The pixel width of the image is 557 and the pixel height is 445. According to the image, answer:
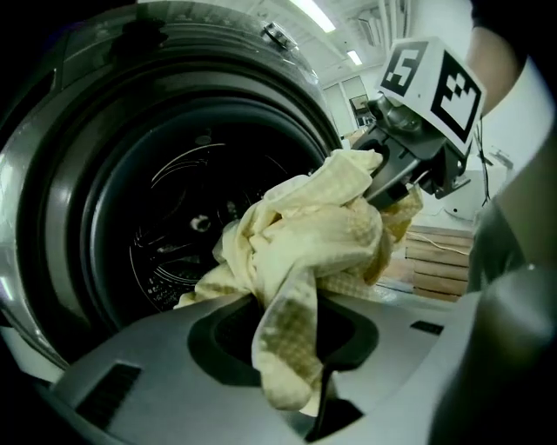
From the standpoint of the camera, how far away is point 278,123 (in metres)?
0.127

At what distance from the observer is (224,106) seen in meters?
0.083

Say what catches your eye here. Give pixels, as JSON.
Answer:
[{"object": "drum", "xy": [175, 235]}]

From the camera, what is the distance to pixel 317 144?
186mm

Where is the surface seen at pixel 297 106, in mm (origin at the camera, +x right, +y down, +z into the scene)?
(24, -159, 141)

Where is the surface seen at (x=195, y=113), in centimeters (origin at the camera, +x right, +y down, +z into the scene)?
(-6.4, -8.4, 7.1)

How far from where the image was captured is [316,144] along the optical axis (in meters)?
0.185

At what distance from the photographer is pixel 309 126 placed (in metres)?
0.167

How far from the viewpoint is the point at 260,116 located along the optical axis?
11.0cm

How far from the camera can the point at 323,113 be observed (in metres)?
0.169

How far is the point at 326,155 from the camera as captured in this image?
0.694 ft
